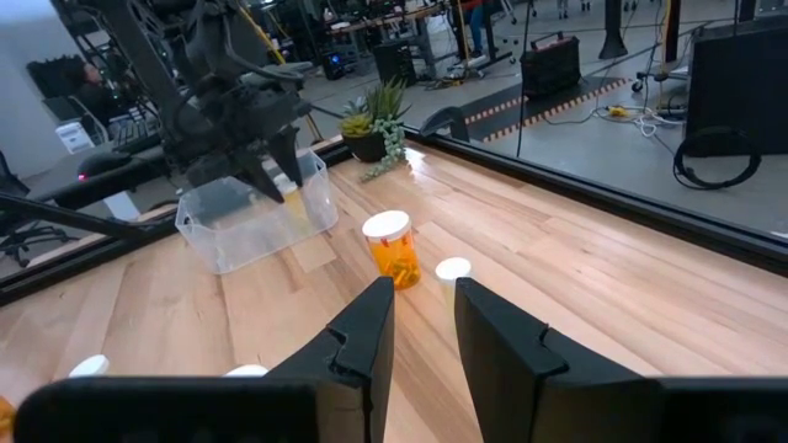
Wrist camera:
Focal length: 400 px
Prompt: quick check: the white cap at x=387, y=225 left or right of the tool tip
Response: left

Prompt: Quick check: fingertips to the white cap at x=387, y=225, along the approach axis, how far?
Response: 25.7 cm

